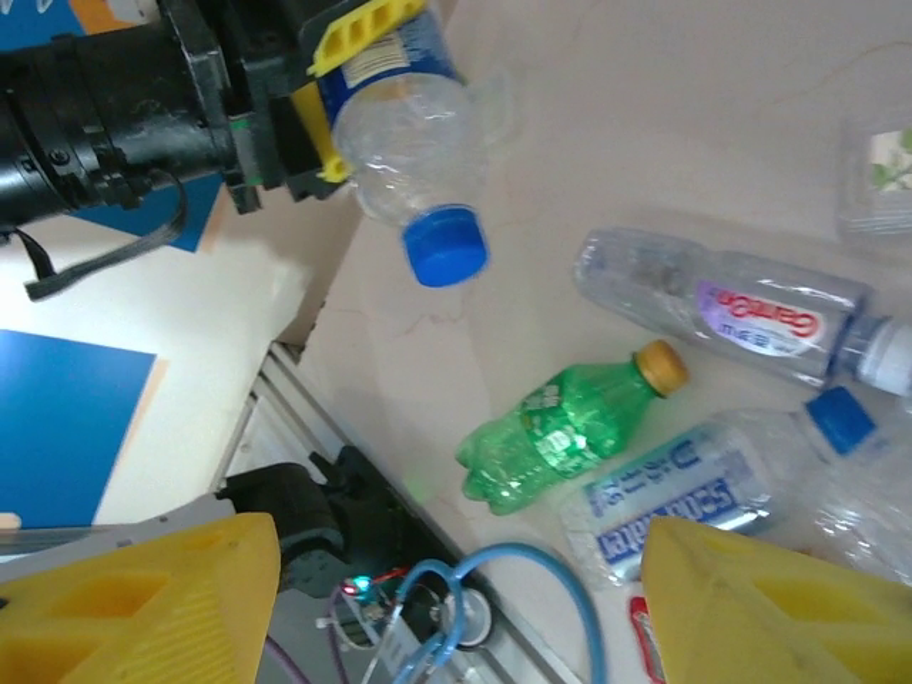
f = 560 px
tcp to the blue label at pixel (x=413, y=49) along the approach axis, how far
Give it in mm. Format: JSON
=> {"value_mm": 172}
Camera distance of the green bottle? Give it in mm. Format: JSON
=> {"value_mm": 325}
What is the projected distance from the fingertips to the white round cap at pixel (x=885, y=369) along the approach direction? Give it in mm. Format: JSON
=> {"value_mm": 145}
